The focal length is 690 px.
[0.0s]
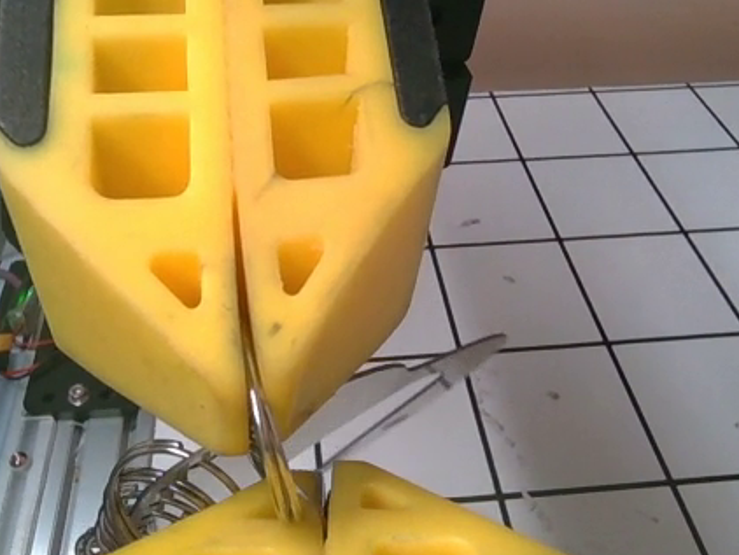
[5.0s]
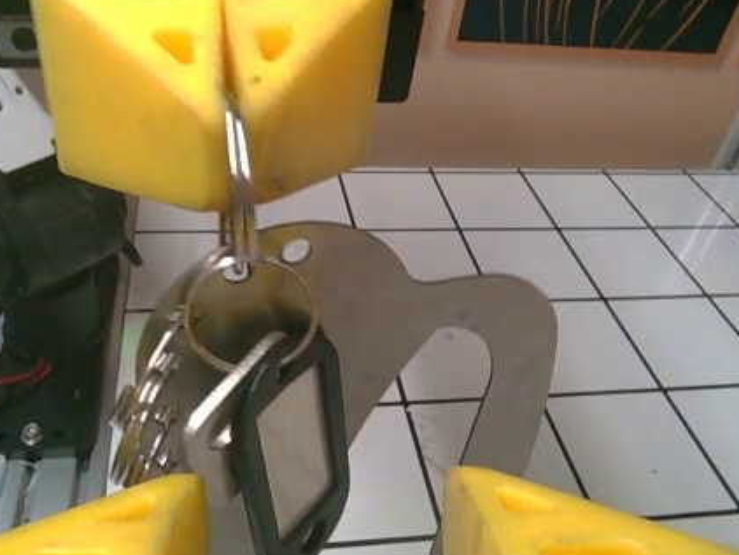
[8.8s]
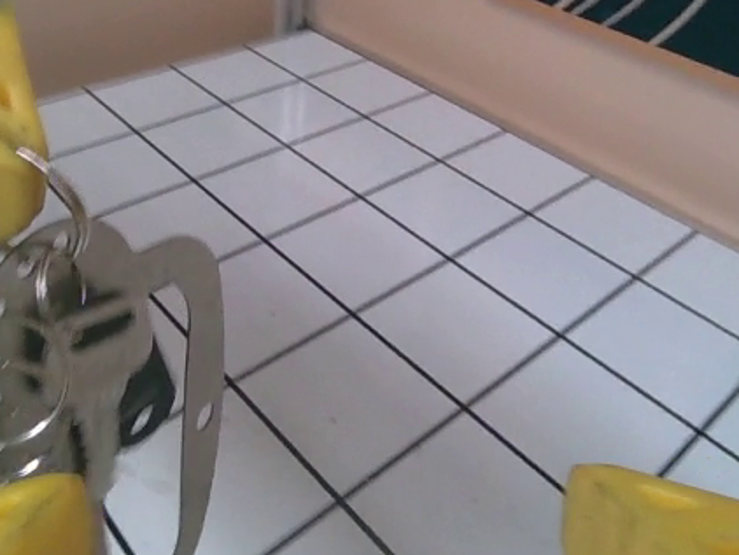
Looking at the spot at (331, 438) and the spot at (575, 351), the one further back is the spot at (575, 351).
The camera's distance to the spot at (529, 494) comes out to 384mm.
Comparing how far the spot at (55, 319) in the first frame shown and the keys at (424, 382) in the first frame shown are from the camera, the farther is the keys at (424, 382) in the first frame shown.
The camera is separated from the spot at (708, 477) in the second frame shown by 483mm.
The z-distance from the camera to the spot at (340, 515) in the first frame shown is 76mm.
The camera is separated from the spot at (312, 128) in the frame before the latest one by 92mm.
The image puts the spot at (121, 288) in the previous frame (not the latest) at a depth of 534mm.
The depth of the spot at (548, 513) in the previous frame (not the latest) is 78mm.
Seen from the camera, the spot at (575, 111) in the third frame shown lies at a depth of 684mm.
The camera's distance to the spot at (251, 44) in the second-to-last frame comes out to 84mm.
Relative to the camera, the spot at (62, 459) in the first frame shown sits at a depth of 396mm.
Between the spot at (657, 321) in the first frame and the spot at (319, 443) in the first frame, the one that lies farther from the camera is the spot at (657, 321) in the first frame.
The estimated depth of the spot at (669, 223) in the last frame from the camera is 600mm.
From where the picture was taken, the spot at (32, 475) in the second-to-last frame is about 407mm away.
